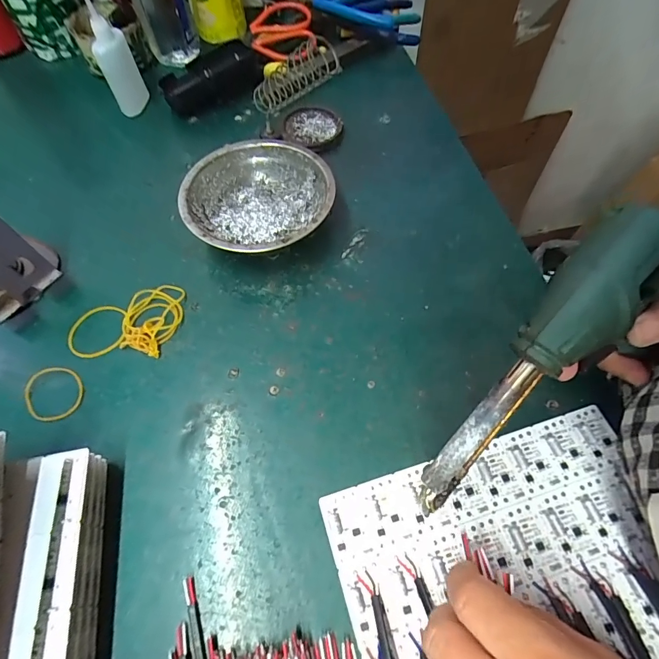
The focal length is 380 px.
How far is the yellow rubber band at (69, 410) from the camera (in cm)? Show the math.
Edge pixels: (23, 394), (84, 394)
Real span ≈ 4.4 cm
Apparent span = 84 - 23 = 61 px
Distance = focal length * real span / apparent span = 380 * 4.4 / 61 = 27.4 cm
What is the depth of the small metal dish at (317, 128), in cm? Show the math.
Edge pixels: (283, 128), (343, 128)
Real span ≈ 6.5 cm
Apparent span = 343 - 283 = 60 px
Distance = focal length * real span / apparent span = 380 * 6.5 / 60 = 41.2 cm
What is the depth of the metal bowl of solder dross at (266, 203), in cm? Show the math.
Edge pixels: (178, 196), (335, 196)
Real span ≈ 13.8 cm
Apparent span = 335 - 178 = 157 px
Distance = focal length * real span / apparent span = 380 * 13.8 / 157 = 33.4 cm
